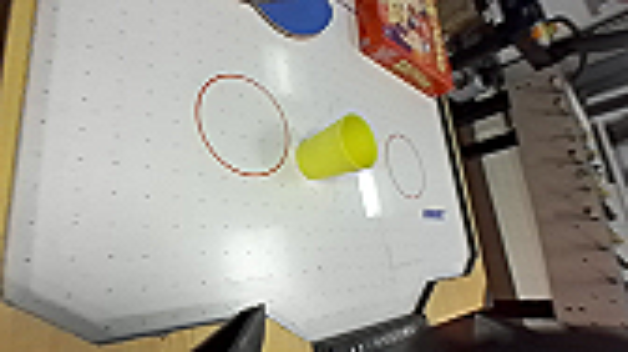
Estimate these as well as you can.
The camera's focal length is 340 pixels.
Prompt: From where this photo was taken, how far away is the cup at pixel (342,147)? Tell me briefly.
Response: Roughly 0.38 m from the viewpoint.

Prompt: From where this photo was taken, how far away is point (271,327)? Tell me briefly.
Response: Roughly 0.33 m from the viewpoint.

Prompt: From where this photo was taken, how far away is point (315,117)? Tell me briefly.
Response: Roughly 0.49 m from the viewpoint.

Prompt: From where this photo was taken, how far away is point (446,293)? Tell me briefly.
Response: Roughly 0.57 m from the viewpoint.

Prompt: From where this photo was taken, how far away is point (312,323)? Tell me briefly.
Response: Roughly 0.38 m from the viewpoint.

